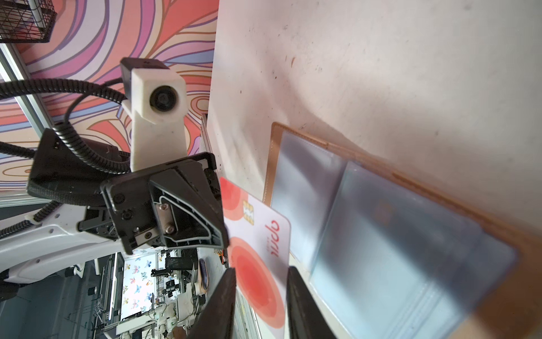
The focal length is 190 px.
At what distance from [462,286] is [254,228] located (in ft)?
0.296

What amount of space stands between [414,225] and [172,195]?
0.154 meters

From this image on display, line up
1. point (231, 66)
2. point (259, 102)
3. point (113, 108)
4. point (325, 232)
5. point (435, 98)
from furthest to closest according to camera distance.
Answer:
1. point (113, 108)
2. point (231, 66)
3. point (259, 102)
4. point (325, 232)
5. point (435, 98)

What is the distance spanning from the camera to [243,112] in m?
0.287

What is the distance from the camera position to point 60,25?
36.8 centimetres

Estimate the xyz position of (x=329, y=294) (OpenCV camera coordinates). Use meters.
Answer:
(0.049, 0.083, 0.134)

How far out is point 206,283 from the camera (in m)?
0.626

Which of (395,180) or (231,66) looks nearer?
(395,180)

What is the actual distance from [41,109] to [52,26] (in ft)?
0.734

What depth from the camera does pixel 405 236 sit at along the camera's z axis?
0.297 ft

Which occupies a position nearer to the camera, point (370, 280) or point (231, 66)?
point (370, 280)

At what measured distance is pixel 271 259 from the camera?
99mm

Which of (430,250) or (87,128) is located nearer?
(430,250)

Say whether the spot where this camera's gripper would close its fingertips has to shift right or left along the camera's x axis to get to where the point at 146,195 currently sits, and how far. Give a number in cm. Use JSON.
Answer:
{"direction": "left", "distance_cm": 9.9}

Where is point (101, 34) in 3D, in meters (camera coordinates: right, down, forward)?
(-0.332, -0.266, 0.399)

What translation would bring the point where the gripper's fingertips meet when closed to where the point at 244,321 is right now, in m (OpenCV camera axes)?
(-0.027, 0.200, 0.239)

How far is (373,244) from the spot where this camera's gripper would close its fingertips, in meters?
0.065

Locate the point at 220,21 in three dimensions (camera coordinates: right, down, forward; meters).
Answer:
(-0.077, -0.269, 0.367)

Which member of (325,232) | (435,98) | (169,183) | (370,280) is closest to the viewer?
(435,98)

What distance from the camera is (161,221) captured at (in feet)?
0.561

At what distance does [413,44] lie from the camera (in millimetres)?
88

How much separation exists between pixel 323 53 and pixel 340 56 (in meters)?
0.018

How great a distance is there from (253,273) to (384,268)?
7.3 centimetres

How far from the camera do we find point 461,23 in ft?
0.244

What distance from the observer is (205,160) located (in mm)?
208

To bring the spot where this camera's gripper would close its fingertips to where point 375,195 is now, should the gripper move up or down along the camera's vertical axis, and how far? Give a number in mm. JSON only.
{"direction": "up", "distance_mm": 37}

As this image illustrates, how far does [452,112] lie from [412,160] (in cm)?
2.3
